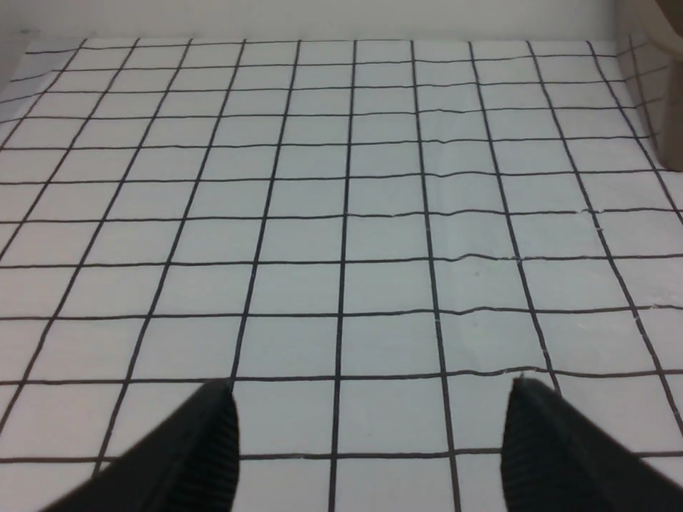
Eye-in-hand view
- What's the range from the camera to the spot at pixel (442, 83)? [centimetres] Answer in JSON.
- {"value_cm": 50.6}
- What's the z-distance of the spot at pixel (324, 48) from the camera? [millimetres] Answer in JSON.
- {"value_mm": 561}
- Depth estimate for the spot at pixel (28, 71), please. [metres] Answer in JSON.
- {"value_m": 0.552}
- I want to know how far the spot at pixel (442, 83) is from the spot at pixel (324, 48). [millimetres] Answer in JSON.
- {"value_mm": 118}
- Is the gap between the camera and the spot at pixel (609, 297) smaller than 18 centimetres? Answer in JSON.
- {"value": false}
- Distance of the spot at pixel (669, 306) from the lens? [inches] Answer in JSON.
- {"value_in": 12.4}
